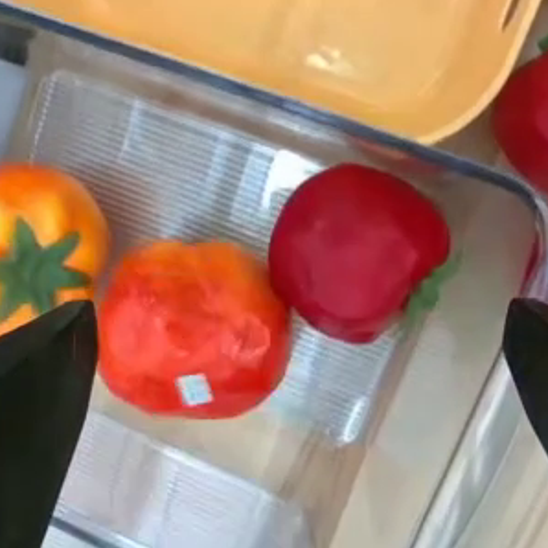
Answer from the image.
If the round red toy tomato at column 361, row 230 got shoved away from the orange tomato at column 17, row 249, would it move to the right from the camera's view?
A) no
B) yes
B
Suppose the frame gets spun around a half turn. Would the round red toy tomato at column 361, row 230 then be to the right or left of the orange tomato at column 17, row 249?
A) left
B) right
A
